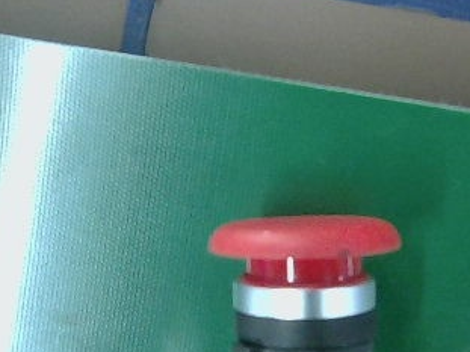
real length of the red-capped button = 4.0 centimeters
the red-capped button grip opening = 1.5 centimeters
